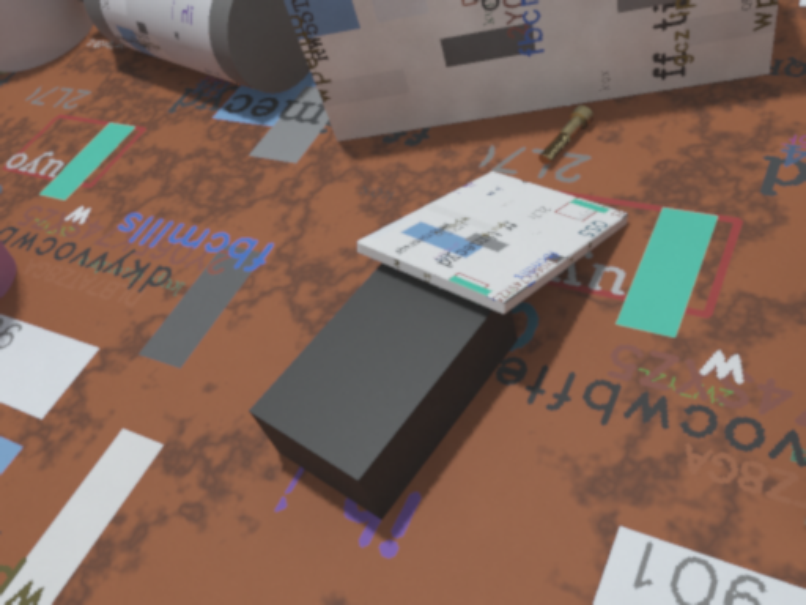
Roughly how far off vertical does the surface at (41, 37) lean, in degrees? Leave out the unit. 0
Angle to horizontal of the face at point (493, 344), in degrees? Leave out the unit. 90
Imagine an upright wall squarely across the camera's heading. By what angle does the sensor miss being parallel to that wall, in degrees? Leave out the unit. 48
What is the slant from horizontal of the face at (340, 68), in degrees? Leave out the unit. 90
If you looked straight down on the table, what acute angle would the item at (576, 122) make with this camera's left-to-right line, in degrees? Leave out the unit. 50
